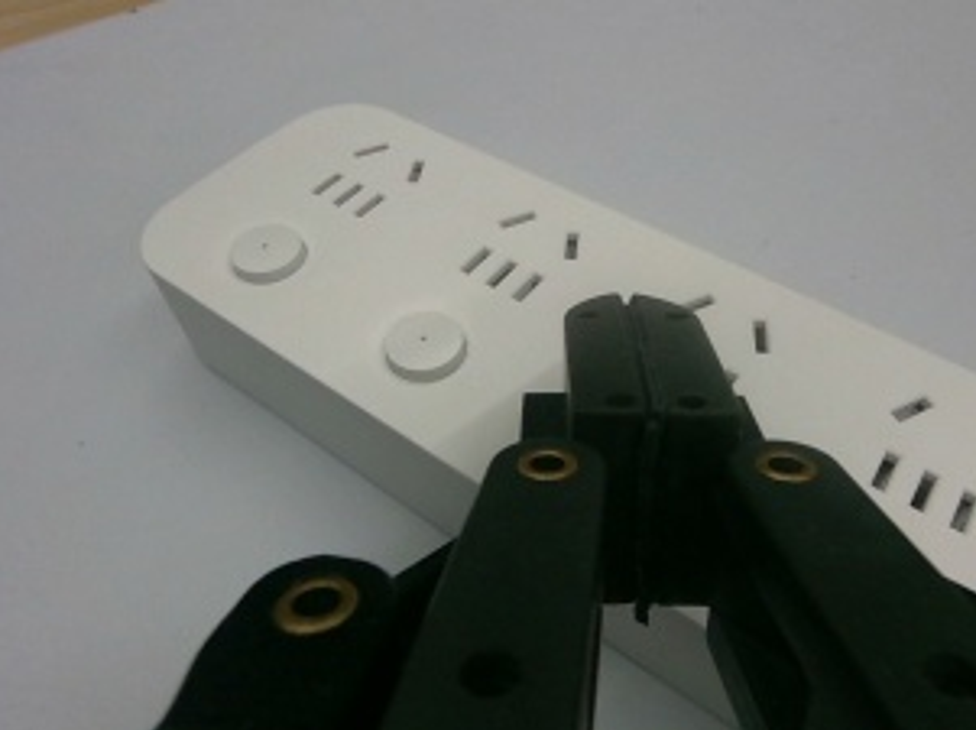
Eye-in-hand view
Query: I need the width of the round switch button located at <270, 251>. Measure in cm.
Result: 1.3 cm
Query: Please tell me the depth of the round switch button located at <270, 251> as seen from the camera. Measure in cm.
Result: 13.8 cm
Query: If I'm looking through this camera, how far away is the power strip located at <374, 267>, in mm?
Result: 138 mm
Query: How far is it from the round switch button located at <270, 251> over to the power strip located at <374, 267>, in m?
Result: 0.021 m
